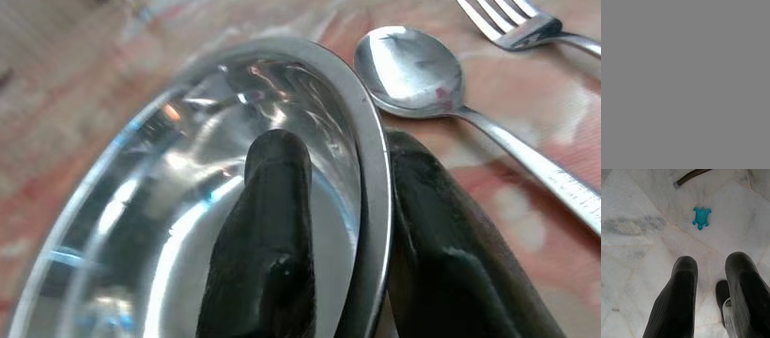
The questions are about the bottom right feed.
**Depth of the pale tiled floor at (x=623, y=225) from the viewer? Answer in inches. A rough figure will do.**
27 inches

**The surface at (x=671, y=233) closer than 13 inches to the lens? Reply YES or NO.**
NO

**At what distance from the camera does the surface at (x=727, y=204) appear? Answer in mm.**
620 millimeters

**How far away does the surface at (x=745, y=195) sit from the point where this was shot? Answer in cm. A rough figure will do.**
61 centimeters

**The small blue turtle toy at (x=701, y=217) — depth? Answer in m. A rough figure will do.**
0.61 meters

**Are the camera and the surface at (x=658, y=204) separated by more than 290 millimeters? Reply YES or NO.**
YES

